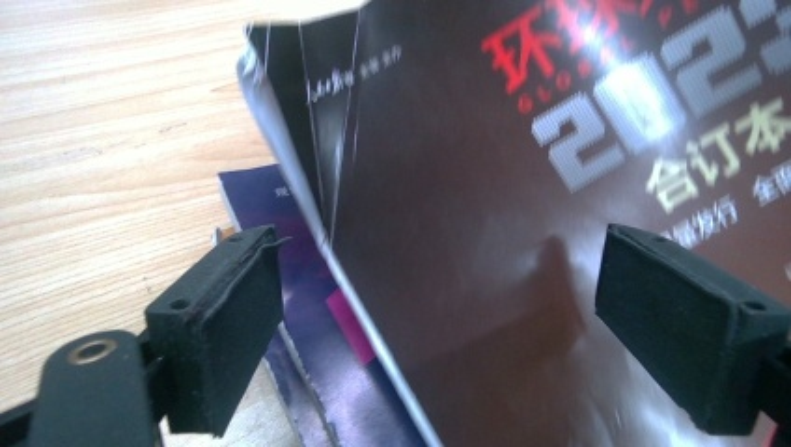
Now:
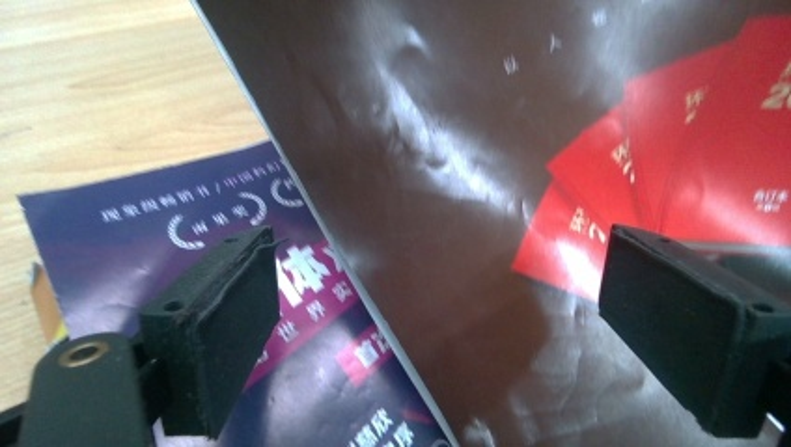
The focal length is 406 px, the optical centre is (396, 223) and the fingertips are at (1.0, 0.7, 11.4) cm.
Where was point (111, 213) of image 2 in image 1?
[280, 190]
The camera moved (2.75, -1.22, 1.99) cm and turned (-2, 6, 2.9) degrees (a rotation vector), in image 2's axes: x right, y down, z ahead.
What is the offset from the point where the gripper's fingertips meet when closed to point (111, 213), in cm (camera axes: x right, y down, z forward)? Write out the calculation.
In image 1: (280, 190)
Lens distortion: small
Corrected for the turn = (280, 190) rotated by (2, -6, -2.9) degrees = (230, 181)
Disparity in x = 230 - 111 = 119 px
Pixels from centre = 230 - 396 = -166 px
Depth = (focal length · move right - pixels from centre · move ahead) / disparity = (406 · 2.75 - (-166) · 1.99) / 119 = (1116.5 - (-330.34)) / 119 = 1446.84 / 119 = 12.2 cm
Right of the camera = (x - centre x) · depth / focal length = (111 - 396) · 12.2 / 406 = -8.6 cm
Down from the camera = (y - centre y) · depth / focal length = (213 - 223) · 12.2 / 406 = -0.3 cm
From the fingertips = (right, down, depth) - fingertips = (-8.6, -0.3, 12.2) - (1.0, 0.7, 11.4) = (-9.6, -1.0, 0.8) cm
If I closed now, would that point be between the fingertips? no
